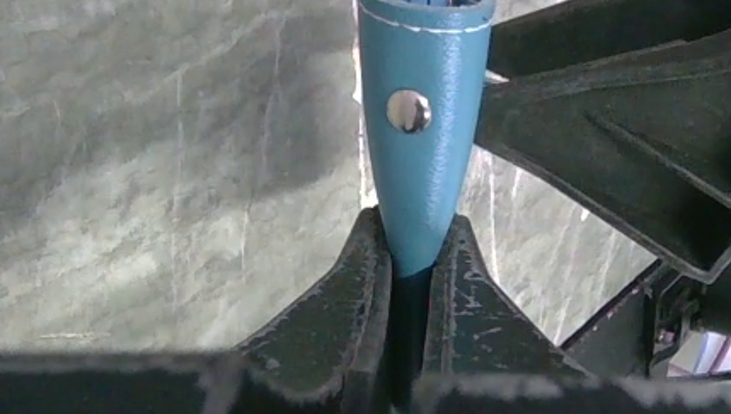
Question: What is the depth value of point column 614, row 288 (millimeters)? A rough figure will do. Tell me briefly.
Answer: I'd say 451 mm.

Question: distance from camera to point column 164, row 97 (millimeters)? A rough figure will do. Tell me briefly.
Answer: Its depth is about 196 mm.

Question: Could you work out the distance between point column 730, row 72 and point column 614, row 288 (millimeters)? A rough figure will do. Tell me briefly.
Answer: About 308 mm, straight-line.

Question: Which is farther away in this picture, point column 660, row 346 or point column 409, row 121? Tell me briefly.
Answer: Farther: point column 660, row 346

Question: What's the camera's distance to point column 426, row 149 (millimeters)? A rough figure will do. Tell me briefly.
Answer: The camera is 107 mm from point column 426, row 149.

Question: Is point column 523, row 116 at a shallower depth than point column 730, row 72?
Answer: no

